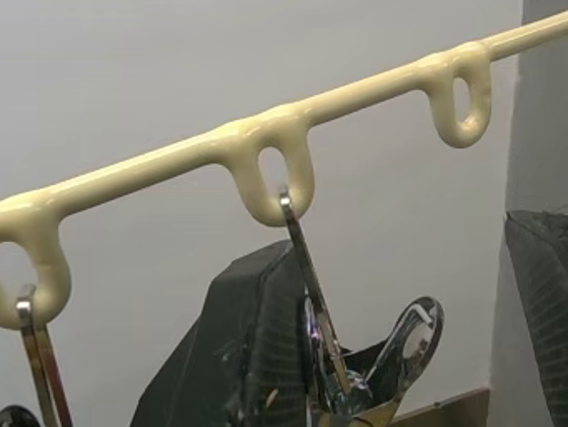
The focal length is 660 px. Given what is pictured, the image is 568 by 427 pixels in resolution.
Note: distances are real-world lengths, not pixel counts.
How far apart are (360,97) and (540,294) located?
0.170ft

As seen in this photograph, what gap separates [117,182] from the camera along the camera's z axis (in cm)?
10.7

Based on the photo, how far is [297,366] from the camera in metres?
0.088

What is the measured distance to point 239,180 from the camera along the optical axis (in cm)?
11.6

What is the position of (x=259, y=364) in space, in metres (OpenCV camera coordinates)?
(-0.003, 0.017, 0.074)

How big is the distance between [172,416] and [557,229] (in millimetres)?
55

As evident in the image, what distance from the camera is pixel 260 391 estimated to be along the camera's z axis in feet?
0.236

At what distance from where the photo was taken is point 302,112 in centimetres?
11.5

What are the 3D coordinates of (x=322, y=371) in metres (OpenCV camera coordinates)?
(0.006, 0.023, 0.095)

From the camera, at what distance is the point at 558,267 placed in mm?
78

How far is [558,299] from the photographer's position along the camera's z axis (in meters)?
0.077

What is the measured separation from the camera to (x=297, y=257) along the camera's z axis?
10.6 centimetres

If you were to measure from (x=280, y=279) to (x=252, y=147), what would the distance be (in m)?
0.028
